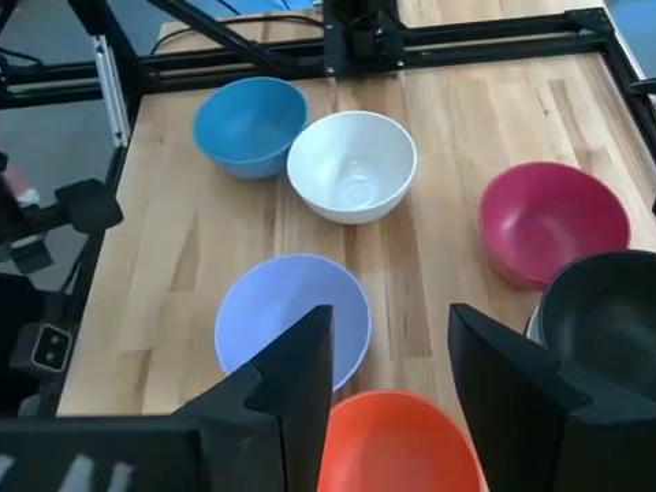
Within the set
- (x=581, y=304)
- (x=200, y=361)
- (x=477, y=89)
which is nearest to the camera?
(x=581, y=304)

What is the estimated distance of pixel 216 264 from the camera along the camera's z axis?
1.814ft

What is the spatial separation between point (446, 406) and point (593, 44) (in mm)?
597

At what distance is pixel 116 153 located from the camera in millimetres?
674

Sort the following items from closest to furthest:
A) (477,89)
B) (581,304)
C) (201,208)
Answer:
(581,304)
(201,208)
(477,89)

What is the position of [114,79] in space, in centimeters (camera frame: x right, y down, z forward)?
(-31.2, -24.3, 66.3)

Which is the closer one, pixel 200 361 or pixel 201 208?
pixel 200 361

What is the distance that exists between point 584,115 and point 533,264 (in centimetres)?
26.6

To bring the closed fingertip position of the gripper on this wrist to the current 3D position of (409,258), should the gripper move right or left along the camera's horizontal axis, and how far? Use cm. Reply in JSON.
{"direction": "right", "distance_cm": 8.0}

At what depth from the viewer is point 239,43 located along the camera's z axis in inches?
25.91

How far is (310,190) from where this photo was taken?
539 millimetres

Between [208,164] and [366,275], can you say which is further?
[208,164]

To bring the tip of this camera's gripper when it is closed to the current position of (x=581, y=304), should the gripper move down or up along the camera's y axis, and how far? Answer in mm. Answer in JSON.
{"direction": "down", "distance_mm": 29}

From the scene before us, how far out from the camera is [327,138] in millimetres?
558

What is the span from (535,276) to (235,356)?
12.15 inches

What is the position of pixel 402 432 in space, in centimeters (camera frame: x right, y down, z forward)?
(6.8, 17.0, 39.8)

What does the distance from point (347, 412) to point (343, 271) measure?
0.133 m

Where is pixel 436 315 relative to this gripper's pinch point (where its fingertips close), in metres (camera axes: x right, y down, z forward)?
(0.104, 0.057, 0.375)

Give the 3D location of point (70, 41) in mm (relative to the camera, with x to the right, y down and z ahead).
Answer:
(-1366, -1086, 2418)

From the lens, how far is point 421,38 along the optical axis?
0.704 metres

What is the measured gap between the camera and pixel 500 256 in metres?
0.452

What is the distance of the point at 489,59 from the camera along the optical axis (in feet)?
2.217

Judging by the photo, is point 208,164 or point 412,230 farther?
point 208,164

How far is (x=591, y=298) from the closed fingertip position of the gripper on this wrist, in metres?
0.319

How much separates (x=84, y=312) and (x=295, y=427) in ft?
1.831

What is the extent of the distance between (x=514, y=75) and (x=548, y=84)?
51 mm

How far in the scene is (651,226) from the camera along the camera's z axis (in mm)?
502
